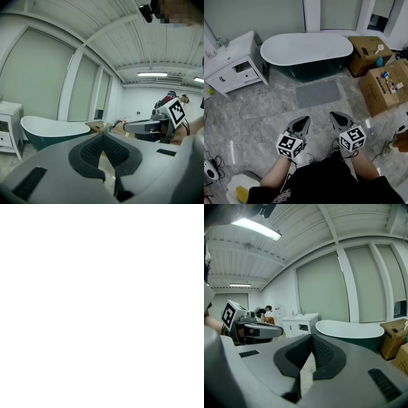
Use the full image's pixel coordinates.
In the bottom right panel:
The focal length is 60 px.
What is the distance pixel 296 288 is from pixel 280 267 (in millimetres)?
1247

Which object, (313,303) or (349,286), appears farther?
(313,303)

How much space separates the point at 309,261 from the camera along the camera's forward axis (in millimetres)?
1771

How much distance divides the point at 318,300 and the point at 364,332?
1375 mm

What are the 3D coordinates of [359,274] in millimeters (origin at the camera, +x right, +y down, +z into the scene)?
(1306, -787, 1042)

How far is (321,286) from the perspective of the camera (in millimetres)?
1651

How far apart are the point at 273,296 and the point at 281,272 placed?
1.304 meters

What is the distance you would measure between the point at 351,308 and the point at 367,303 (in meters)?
0.471

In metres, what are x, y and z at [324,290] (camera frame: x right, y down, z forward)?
(0.526, -0.445, 1.600)

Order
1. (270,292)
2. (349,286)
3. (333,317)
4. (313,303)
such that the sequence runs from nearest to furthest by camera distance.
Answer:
1. (349,286)
2. (333,317)
3. (313,303)
4. (270,292)

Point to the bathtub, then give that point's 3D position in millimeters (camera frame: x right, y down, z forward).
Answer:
(349, 329), at (929, 524, 1052)

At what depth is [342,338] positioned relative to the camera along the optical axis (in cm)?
68.2

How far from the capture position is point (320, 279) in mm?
1640

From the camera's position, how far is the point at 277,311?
241.2cm

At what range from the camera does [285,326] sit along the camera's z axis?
5.650 feet

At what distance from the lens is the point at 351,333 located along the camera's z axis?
1.000m

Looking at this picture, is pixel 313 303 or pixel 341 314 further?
pixel 313 303

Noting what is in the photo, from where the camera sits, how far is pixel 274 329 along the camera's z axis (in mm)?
146
